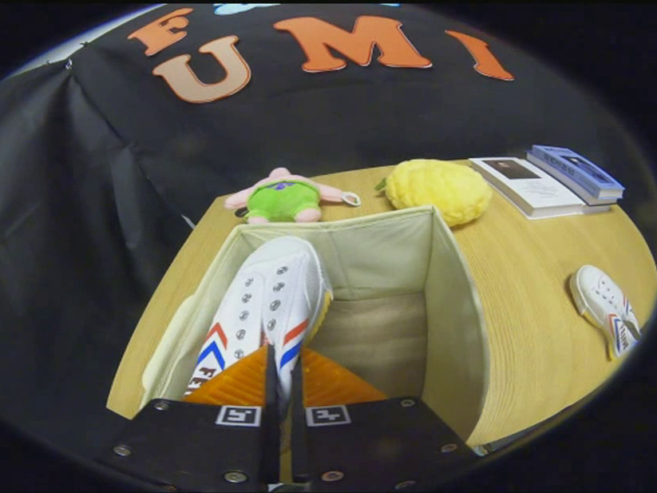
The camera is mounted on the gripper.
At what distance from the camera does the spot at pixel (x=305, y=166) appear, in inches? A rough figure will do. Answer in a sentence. Measured from the camera, the spot at pixel (x=305, y=166) is 30 in away.
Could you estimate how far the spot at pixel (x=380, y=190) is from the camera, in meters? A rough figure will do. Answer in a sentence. The distance between the lens and the spot at pixel (x=380, y=190) is 0.56 m.
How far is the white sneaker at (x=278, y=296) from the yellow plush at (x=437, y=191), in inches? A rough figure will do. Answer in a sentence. As the crow flies, the white sneaker at (x=278, y=296) to the yellow plush at (x=437, y=191) is 12 in.
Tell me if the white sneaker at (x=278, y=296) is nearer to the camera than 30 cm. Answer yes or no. Yes
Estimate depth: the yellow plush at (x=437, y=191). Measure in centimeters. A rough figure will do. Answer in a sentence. The yellow plush at (x=437, y=191) lies at roughly 35 cm from the camera.
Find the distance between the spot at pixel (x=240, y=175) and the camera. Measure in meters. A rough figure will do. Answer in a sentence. In this image, the depth of the spot at pixel (x=240, y=175) is roughly 0.79 m.
